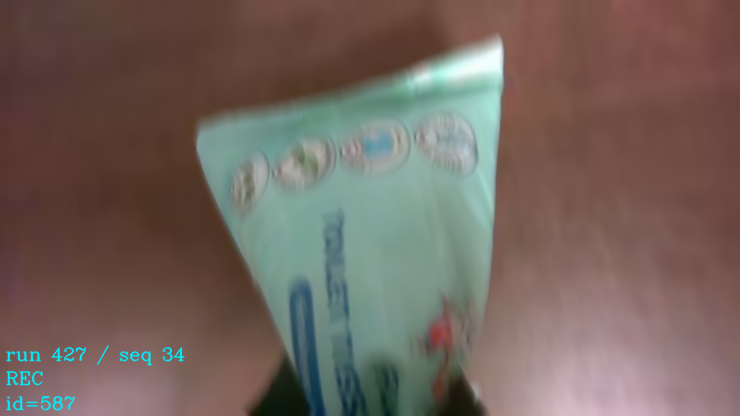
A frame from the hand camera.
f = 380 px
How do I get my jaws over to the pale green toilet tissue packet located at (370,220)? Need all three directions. 0.0 inches to the right, 1.5 inches up and 0.3 inches back.
